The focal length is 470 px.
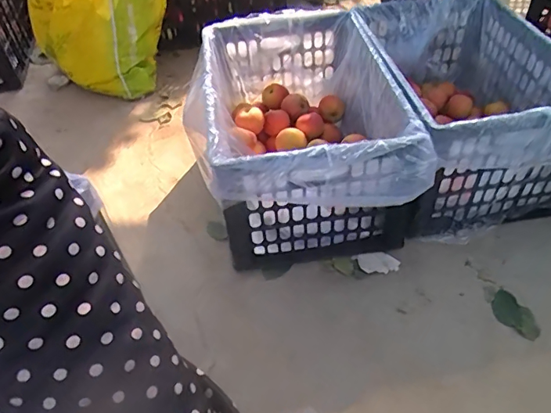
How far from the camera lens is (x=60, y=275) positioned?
234 millimetres

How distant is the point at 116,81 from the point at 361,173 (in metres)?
0.832

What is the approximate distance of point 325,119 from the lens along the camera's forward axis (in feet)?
3.508

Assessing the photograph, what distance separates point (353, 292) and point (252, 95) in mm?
533

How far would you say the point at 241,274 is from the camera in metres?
0.901

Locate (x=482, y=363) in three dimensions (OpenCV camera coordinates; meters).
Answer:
(0.328, 0.248, 0.743)

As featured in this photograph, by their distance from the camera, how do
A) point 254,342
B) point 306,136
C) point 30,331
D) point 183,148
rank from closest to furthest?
point 30,331 → point 254,342 → point 306,136 → point 183,148

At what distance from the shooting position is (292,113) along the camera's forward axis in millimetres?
1074

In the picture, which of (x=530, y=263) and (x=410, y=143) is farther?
(x=530, y=263)

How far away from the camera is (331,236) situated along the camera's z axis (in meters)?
0.881

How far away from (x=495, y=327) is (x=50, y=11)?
1260 millimetres

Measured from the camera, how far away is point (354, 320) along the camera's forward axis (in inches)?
32.27

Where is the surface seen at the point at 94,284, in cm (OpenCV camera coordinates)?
(-9.3, 4.0, 24.5)

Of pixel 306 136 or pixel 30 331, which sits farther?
pixel 306 136

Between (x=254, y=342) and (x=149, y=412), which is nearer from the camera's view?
(x=149, y=412)

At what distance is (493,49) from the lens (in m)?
0.965

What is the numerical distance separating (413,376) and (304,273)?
0.260m

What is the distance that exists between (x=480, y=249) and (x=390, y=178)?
27.0cm

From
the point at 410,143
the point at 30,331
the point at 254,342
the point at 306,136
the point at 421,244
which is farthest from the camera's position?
the point at 306,136

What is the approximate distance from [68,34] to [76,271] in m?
1.197

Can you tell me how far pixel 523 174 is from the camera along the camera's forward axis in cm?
82.2

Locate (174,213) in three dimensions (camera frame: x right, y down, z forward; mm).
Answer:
(-219, 16, 1036)

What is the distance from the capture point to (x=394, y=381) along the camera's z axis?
736mm
